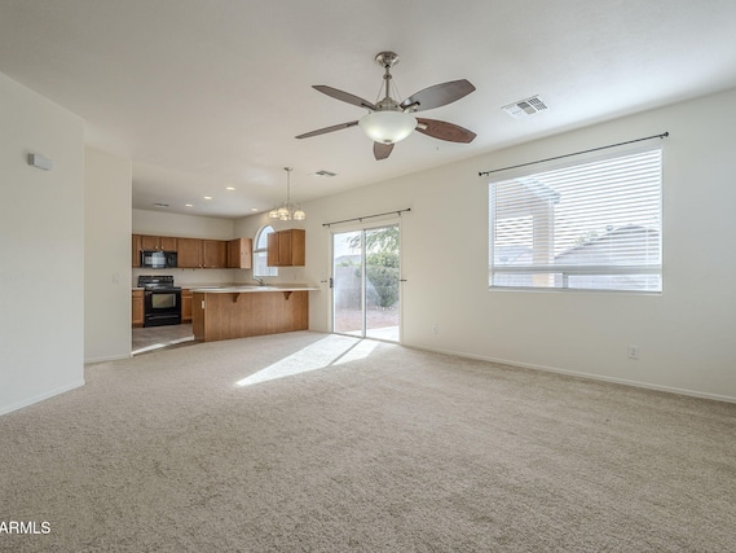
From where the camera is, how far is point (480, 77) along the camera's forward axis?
2.85 m

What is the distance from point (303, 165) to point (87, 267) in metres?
2.99

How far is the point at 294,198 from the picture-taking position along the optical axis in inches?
291

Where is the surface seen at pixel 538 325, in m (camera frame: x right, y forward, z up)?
(2.00, 4.16, -0.58)

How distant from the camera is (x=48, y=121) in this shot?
3.24 m

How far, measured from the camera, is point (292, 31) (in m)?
2.31

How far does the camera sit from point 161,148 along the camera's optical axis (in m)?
4.42

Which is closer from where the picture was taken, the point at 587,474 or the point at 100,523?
the point at 100,523

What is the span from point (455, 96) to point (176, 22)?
5.91 ft

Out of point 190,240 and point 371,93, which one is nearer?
point 371,93

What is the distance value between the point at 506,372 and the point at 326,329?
150 inches

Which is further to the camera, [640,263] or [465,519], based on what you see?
[640,263]

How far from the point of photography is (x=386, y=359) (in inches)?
186

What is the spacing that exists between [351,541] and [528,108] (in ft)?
11.9

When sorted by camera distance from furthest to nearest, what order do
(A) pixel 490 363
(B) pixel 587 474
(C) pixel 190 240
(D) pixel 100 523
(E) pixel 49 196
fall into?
(C) pixel 190 240
(A) pixel 490 363
(E) pixel 49 196
(B) pixel 587 474
(D) pixel 100 523

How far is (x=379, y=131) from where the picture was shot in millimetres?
2331

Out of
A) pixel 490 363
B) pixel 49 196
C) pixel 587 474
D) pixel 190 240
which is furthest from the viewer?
pixel 190 240

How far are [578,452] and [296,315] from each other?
583cm

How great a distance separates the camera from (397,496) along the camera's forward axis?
1780 millimetres

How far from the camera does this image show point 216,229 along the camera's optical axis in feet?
32.6

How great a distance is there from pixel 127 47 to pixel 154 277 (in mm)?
7287

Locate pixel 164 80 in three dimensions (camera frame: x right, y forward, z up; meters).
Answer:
(-1.63, 2.89, 1.57)

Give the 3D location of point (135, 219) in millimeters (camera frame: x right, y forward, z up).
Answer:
(-5590, 8643, 1368)
